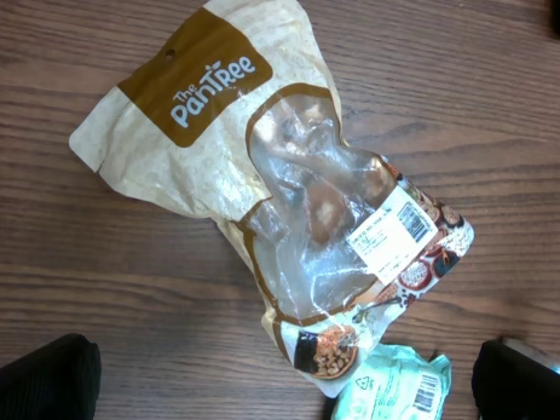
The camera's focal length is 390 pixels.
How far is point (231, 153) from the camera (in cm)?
20.3
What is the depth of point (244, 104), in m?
0.208
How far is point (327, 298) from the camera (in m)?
0.231
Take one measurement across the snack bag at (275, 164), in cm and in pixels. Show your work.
Actual size: about 21.0 cm
Opposite edges: (159, 52), (413, 299)
Size in the image = sqrt((413 - 159)^2 + (299 - 52)^2) = 354 px
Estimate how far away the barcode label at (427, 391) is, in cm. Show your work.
Actual size: about 2.4 cm
Opposite edges: (421, 411), (432, 376)
Size in the image = sqrt((432 - 421)^2 + (411 - 376)^2) = 37 px
Depth = focal length * actual size / size in the image = 390 * 2.4 / 37 = 25.3 cm
